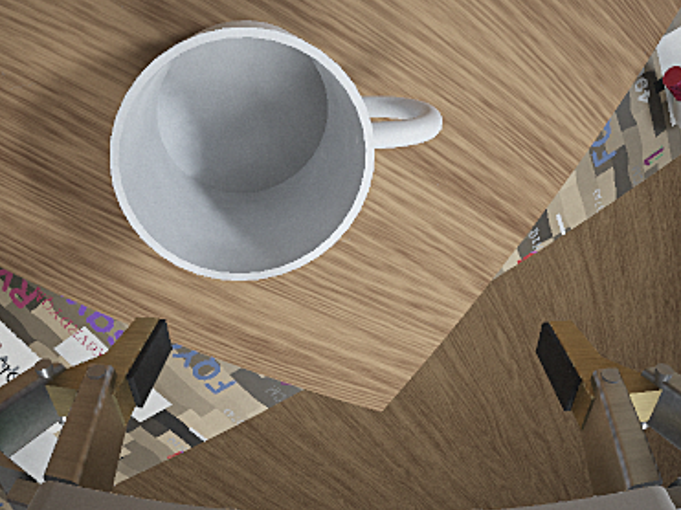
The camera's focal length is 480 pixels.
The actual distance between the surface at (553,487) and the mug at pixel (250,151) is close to 256.6cm.
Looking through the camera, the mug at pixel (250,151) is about 22.9cm away.
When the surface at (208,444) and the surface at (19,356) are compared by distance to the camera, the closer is the surface at (19,356).
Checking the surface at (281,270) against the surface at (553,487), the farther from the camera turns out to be the surface at (553,487).
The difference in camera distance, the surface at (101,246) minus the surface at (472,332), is -120.9cm.
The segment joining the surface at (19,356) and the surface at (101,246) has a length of 10.9cm.
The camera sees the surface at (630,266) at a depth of 146.9cm.
